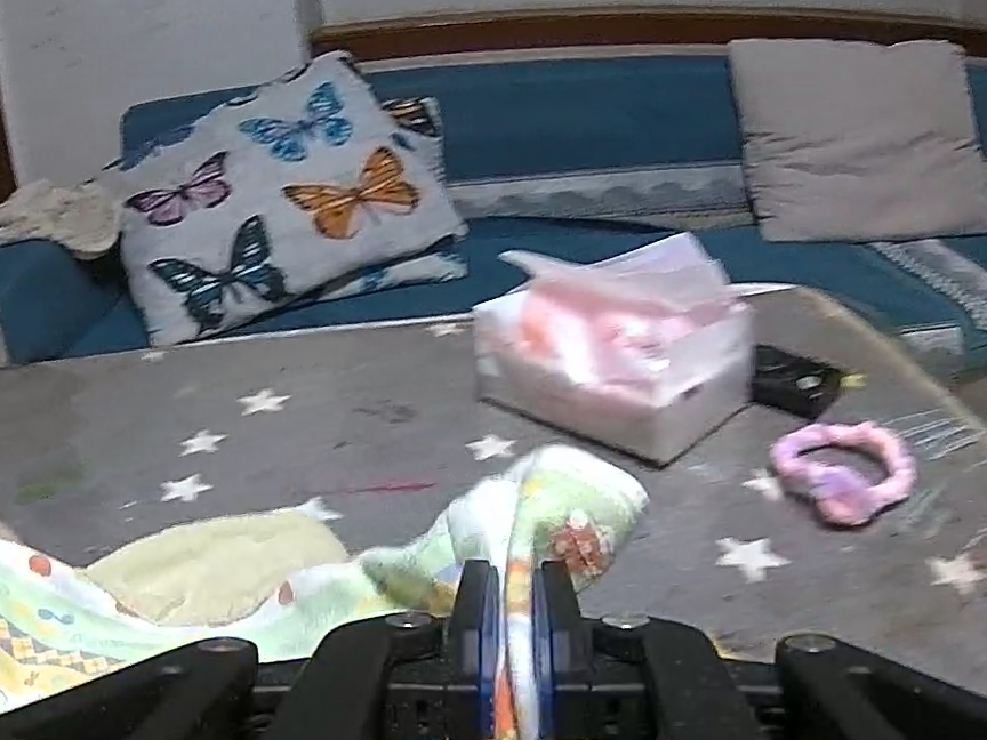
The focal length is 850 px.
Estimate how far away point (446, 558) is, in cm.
16.3
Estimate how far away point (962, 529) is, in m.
0.32
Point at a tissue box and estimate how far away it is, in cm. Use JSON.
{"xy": [614, 363], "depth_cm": 38.9}
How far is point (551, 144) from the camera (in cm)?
176.9
